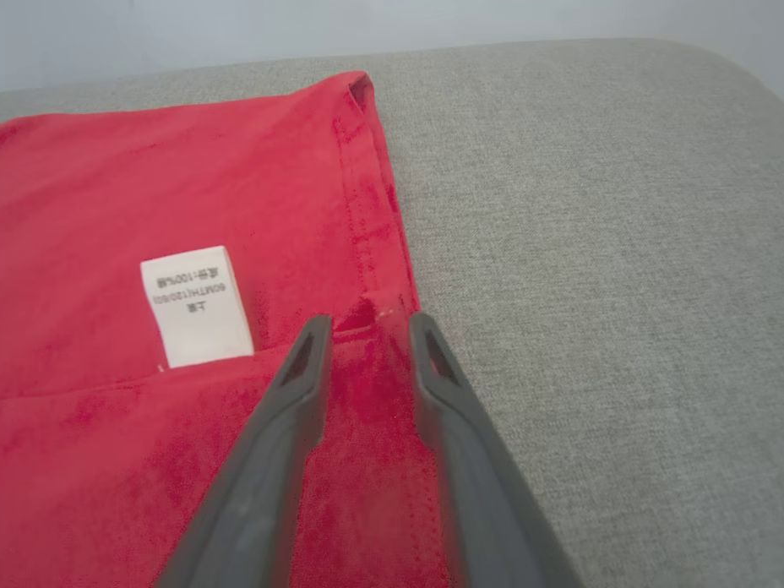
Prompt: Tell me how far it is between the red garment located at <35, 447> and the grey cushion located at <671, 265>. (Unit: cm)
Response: roughly 23.2 centimeters

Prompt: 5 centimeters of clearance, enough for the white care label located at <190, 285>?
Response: Yes.

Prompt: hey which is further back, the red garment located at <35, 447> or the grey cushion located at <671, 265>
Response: It's the grey cushion.

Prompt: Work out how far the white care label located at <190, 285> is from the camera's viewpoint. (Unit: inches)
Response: I'd say 5.0 inches.

